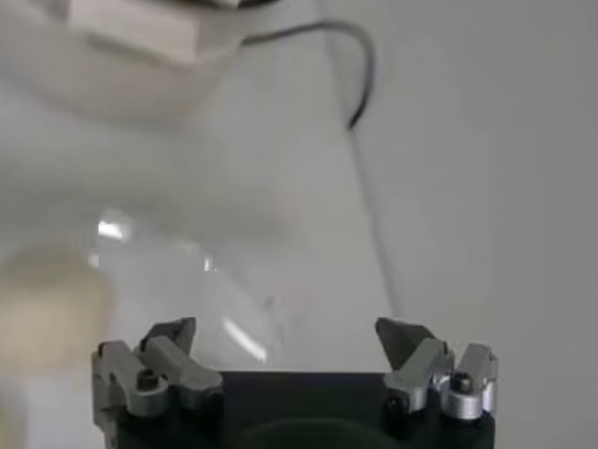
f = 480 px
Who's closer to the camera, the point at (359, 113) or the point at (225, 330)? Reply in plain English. That would be the point at (225, 330).
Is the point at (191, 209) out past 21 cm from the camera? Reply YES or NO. YES
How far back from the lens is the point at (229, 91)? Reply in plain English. The camera is 44.0 cm from the point at (229, 91).
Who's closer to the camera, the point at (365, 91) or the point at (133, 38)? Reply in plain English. The point at (133, 38), by the look of it.
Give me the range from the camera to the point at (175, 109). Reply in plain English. 40.4 cm from the camera.
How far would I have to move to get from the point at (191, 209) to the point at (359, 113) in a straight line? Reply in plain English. About 23.9 cm.
